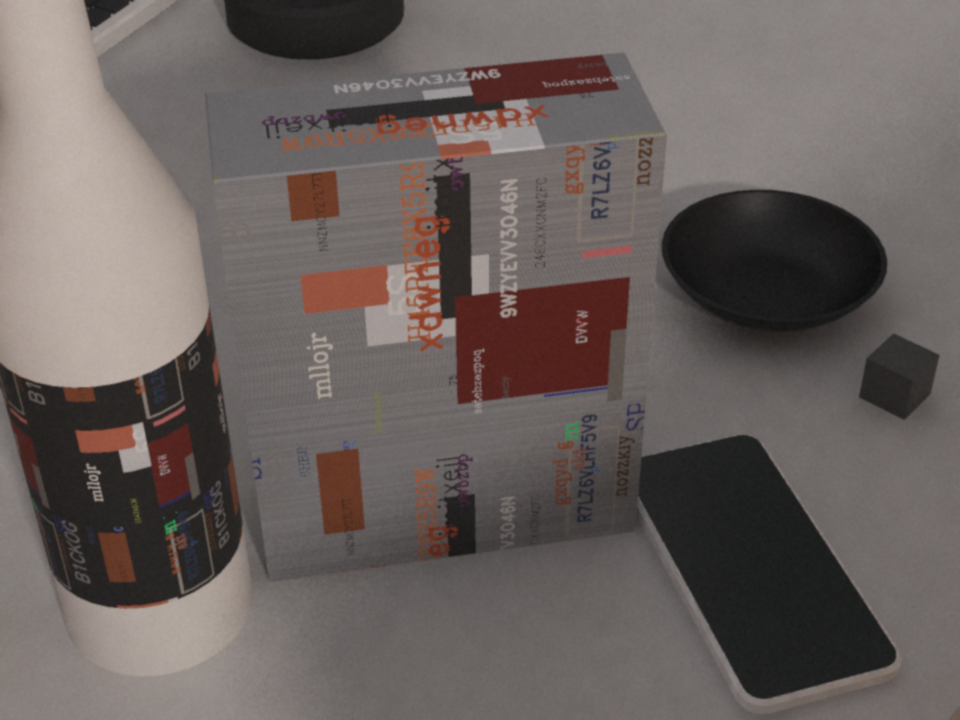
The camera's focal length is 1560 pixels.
Not the pixel distance, the real one: how far is the phone at pixel (x=760, y=576) from the bowl at pixel (x=773, y=259)?

approx 226mm

distance from camera to the box at pixel (x=441, y=306)?

That's 571mm.

Measure the straight-line distance from the box at pixel (x=441, y=306) to the cube at pixel (x=898, y=376).

Just about 249mm.

